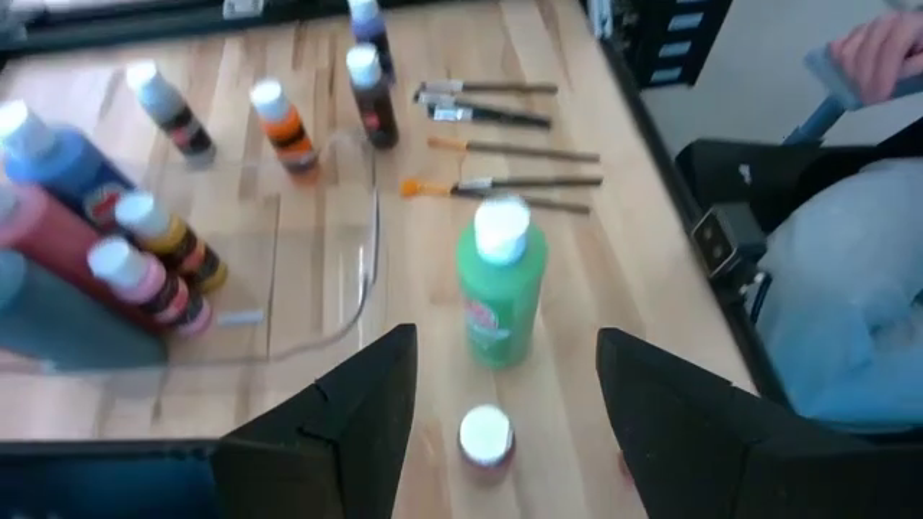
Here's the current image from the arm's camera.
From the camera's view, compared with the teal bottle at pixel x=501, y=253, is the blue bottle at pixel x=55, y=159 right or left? Left.
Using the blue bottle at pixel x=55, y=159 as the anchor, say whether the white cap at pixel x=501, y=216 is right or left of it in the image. Right.
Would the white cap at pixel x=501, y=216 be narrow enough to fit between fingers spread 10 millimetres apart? No.
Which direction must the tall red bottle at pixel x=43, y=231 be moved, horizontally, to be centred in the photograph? Right.
